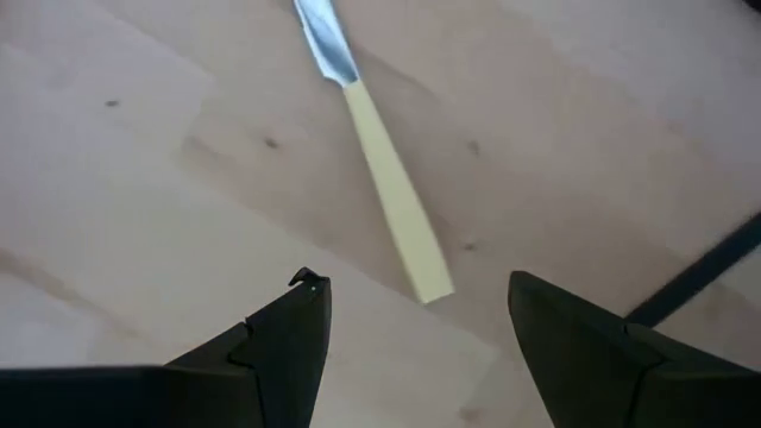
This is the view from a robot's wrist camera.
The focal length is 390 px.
Q: if the hand moves 0.2 m straight ahead, does it still fall short of the yellow-handled knife located at 383,178
Yes or no?
A: No.
Q: Tell me how to nudge the arm so it's aiming right at the yellow-handled knife located at 383,178.
A: 0.011 m left, 0.008 m up.
